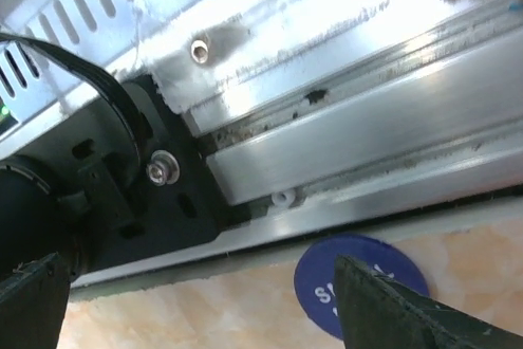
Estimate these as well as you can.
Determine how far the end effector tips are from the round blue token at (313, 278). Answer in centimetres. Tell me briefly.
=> Looks like 5.0cm.
